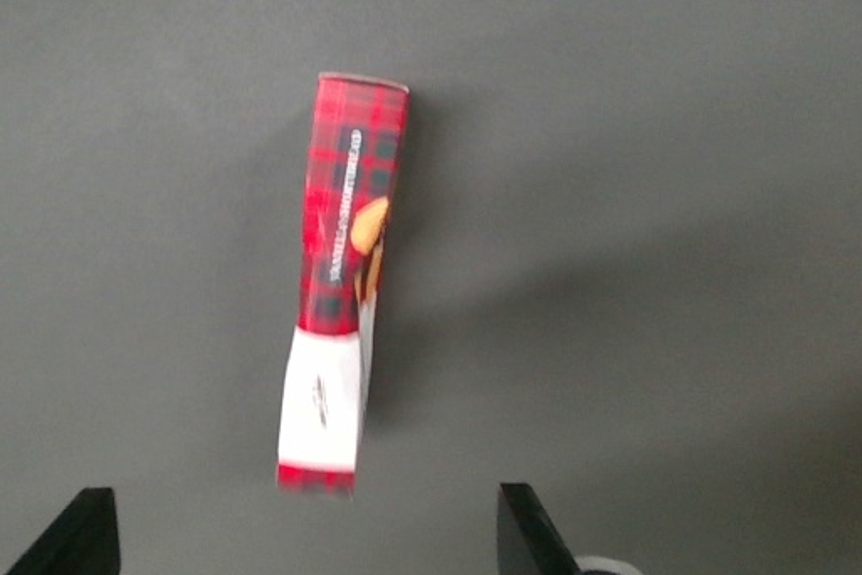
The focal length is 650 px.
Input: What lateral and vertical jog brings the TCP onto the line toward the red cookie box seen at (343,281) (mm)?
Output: The offset is 10 millimetres to the right and 28 millimetres up.
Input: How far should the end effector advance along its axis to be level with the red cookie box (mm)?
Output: Around 148 millimetres forward.
